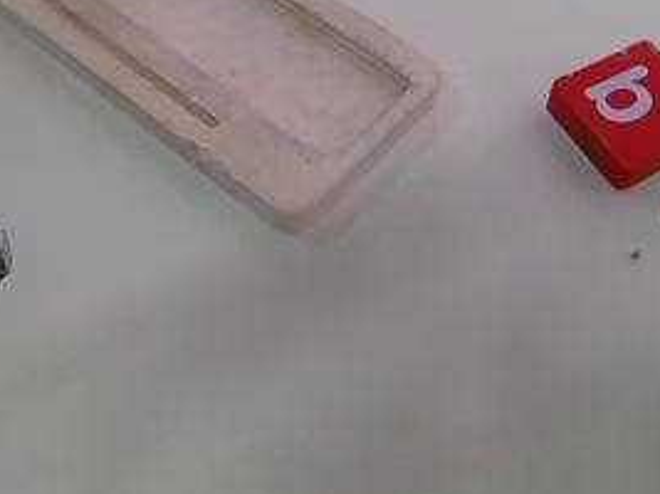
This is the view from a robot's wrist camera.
[INFO] the spot at pixel (431,134) depth from viewpoint: 0.23 m
[INFO] the spot at pixel (80,100) depth from viewpoint: 0.23 m
[INFO] the spot at pixel (349,203) depth from viewpoint: 0.22 m
[INFO] the spot at pixel (134,468) depth from viewpoint: 0.19 m
[INFO] the spot at pixel (552,176) depth from viewpoint: 0.23 m
